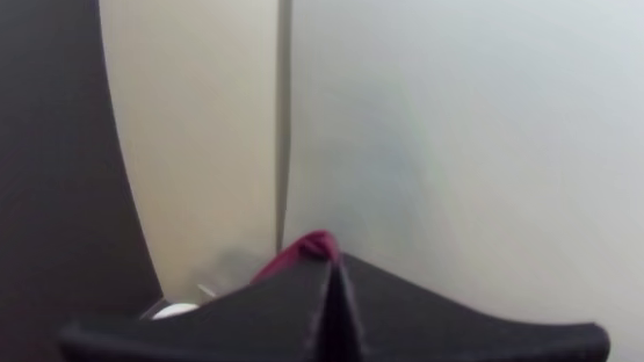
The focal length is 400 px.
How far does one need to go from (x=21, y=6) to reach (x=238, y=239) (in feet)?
2.483

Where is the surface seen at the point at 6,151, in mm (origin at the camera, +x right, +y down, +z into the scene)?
(-746, -57, 728)

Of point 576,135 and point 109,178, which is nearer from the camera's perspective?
point 576,135

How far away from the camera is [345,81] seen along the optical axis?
0.564 m

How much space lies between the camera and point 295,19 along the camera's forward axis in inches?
22.02

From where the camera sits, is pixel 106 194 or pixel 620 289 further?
pixel 106 194

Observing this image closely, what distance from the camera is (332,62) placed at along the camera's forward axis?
561 millimetres

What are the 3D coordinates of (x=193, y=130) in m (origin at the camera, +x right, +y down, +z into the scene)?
(-0.273, -0.105, 0.813)

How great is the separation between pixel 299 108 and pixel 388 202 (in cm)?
20.4

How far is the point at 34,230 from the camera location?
837mm

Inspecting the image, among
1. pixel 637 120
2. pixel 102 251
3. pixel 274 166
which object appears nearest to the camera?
pixel 637 120

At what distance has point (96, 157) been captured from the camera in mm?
977

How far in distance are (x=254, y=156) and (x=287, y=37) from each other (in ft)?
0.801

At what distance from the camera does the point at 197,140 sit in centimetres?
81.9

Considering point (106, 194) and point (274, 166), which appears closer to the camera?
point (274, 166)

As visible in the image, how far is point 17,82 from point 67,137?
20.8cm

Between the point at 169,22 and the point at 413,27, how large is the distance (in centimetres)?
49.7

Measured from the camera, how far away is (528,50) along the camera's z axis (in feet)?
1.341

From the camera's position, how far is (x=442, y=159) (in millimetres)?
538

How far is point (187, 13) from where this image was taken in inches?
26.54

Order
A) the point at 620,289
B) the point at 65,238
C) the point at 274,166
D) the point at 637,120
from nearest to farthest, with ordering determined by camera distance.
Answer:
the point at 637,120, the point at 620,289, the point at 274,166, the point at 65,238

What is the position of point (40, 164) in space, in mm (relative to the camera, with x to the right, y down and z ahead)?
(-706, -32, 822)

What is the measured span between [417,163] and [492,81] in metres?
0.165
